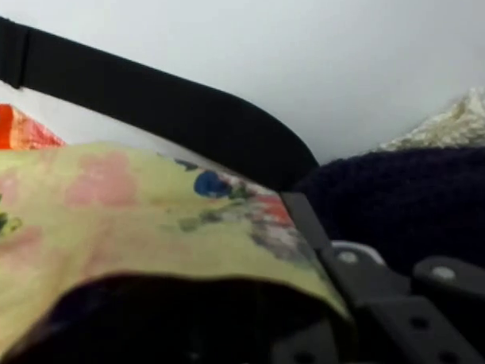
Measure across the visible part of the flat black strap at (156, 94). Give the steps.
Actual size ~ 3.8 cm
Edges: (143, 130), (165, 72)
Apparent size = sqrt((165 - 143)**2 + (130 - 72)**2) = 62 px
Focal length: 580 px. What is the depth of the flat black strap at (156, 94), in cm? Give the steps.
Distance from the camera = focal length * actual size / apparent size = 580 * 3.8 / 62 = 35.5 cm
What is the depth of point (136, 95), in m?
0.34
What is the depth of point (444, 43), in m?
0.29
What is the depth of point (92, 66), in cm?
33.4
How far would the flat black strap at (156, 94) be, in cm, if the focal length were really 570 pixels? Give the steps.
Distance from the camera = focal length * actual size / apparent size = 570 * 3.8 / 62 = 34.9 cm
